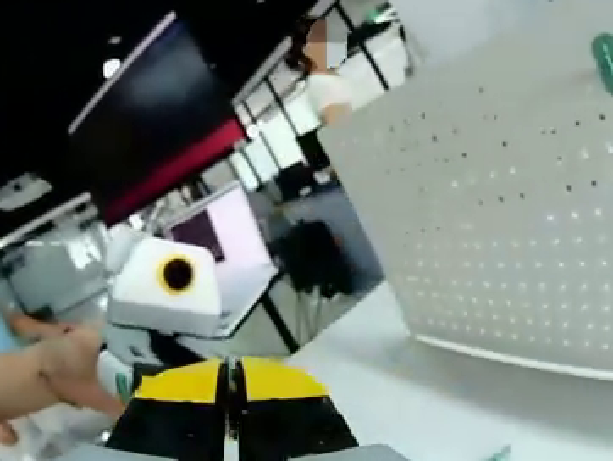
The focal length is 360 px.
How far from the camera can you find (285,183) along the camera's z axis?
3.134 meters

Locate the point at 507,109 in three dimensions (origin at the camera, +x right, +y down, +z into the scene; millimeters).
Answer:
(180, -96, 266)

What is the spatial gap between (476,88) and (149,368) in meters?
0.324

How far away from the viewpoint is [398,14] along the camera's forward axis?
2411mm

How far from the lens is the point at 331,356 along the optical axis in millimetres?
640

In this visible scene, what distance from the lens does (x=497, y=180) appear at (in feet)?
1.028

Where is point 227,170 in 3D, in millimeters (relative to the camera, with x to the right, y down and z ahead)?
(-1311, -1006, 5862)

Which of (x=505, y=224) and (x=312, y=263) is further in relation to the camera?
(x=312, y=263)

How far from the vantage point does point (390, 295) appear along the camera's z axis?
0.747 metres

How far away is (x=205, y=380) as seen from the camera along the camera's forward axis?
3.60 inches

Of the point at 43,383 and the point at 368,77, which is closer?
the point at 43,383

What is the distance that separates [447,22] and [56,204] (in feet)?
17.186

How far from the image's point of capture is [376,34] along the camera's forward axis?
3.464 meters

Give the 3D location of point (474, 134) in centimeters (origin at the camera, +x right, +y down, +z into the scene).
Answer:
(16.4, -8.4, 30.8)

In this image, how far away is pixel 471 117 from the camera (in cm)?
30.0

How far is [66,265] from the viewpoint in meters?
4.119

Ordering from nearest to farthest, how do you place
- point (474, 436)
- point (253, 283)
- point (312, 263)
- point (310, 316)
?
point (474, 436)
point (253, 283)
point (310, 316)
point (312, 263)

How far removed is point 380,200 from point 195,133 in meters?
0.467

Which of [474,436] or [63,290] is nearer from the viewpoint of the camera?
[474,436]

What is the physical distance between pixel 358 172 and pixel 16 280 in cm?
522.3

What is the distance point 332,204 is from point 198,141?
1900 millimetres

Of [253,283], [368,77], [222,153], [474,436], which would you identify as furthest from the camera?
[368,77]

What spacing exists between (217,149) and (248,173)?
5269 millimetres
